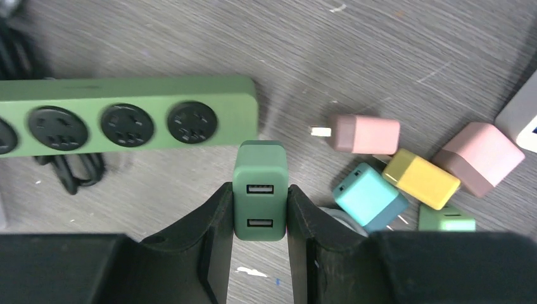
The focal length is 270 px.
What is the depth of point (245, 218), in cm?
13.0
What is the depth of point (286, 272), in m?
0.264
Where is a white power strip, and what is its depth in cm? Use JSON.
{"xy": [515, 123], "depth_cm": 20.1}
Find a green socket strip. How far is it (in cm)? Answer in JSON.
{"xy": [190, 111], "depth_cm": 17.9}
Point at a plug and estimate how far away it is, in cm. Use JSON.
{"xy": [259, 172], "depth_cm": 12.2}
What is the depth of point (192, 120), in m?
0.183
